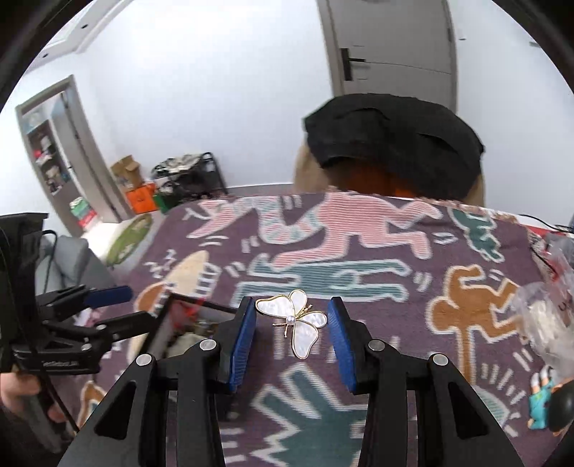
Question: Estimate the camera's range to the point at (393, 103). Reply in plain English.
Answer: 43 cm or so.

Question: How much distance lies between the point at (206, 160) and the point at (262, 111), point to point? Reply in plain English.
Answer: About 61 cm, straight-line.

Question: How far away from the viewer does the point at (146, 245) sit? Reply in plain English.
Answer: I'd estimate 170 cm.

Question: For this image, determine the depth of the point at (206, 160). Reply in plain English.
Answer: I'd estimate 162 cm.

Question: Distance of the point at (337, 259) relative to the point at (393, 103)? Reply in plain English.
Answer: It comes to 45 cm.

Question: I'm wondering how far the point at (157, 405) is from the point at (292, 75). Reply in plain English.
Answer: roughly 160 cm

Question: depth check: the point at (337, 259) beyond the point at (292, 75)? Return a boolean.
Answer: false

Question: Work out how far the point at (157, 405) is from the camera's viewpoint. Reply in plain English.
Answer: Roughly 5 cm from the viewpoint.

